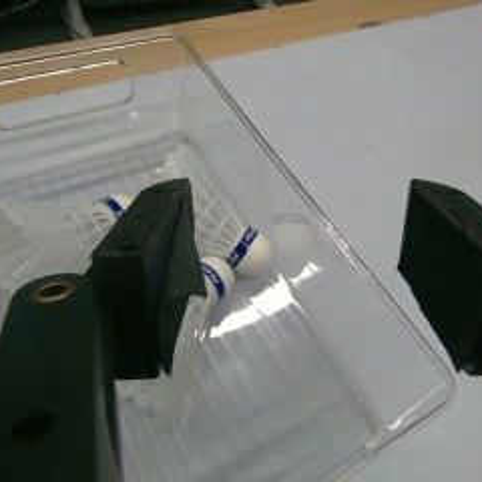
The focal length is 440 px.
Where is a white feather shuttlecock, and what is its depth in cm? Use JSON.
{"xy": [153, 392], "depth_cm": 21.6}
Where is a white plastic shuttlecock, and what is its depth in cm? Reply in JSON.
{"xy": [51, 231], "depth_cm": 20.7}
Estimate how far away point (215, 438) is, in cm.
20.8
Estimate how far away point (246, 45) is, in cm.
44.6
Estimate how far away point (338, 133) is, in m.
0.355
